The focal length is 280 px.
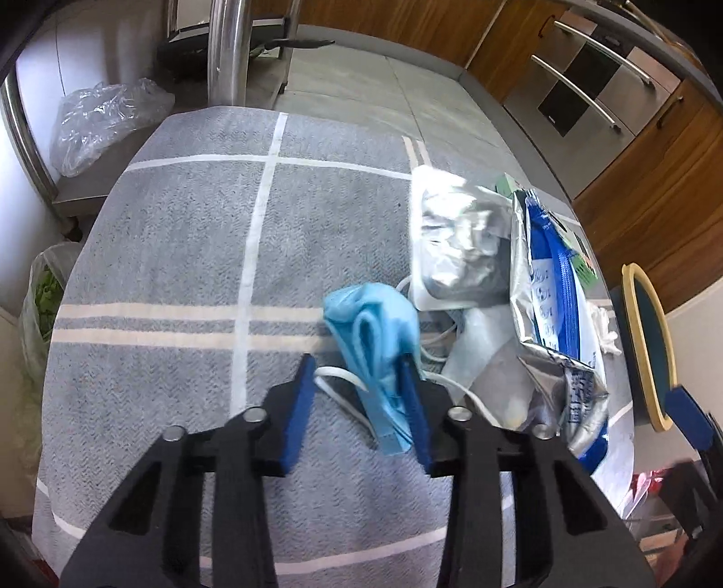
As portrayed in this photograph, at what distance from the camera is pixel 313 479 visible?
103 mm

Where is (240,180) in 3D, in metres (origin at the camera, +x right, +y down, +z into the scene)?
(-0.078, -0.077, 0.160)

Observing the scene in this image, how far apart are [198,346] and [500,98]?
4.446 feet

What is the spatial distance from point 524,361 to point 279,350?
0.374ft

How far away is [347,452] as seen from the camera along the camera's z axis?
0.11m

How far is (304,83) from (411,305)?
895mm

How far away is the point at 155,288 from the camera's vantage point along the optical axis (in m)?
0.12

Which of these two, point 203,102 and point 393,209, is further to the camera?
point 203,102

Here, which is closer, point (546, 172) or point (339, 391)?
point (339, 391)

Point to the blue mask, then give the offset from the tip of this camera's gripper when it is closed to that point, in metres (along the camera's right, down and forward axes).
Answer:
(375,335), offset (0.007, -0.020, -0.023)

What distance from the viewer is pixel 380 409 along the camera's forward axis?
113mm

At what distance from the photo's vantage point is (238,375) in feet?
0.38

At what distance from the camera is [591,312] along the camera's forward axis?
188 mm

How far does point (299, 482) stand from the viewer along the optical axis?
0.331 ft

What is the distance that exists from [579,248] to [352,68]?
42.84 inches

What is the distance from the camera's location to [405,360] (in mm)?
107

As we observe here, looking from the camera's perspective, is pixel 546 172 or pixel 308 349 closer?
pixel 308 349

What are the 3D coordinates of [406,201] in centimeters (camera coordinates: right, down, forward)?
(3.5, -7.1, 19.5)
